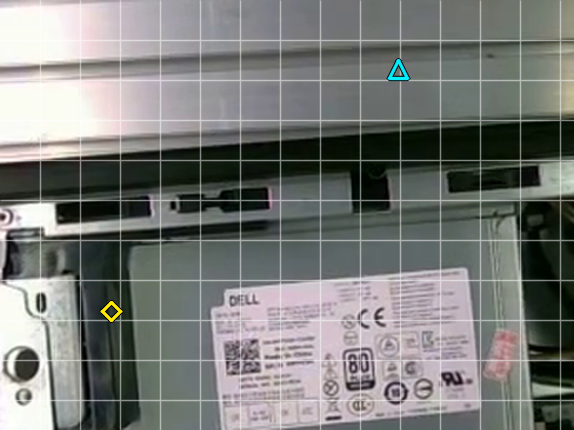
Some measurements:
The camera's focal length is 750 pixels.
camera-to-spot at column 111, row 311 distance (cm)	22
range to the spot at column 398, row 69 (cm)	39
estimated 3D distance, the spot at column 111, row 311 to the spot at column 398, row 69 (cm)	23
